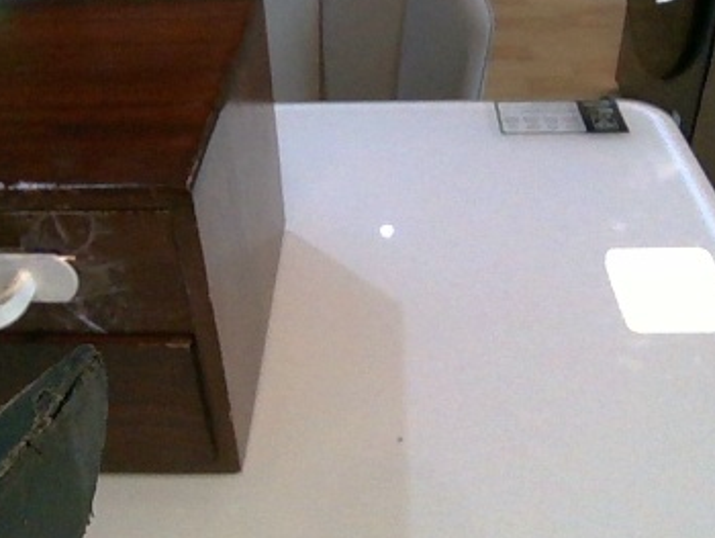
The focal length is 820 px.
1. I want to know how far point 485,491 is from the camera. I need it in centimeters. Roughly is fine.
Around 51 cm.
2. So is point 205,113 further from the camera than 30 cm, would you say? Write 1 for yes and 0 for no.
1
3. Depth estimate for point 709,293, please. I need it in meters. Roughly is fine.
I'd say 0.66 m.
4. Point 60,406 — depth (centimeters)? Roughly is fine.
That's 9 cm.
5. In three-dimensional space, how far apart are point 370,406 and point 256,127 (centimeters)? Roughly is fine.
Roughly 21 cm.
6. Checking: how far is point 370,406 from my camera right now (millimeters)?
I'd estimate 565 mm.
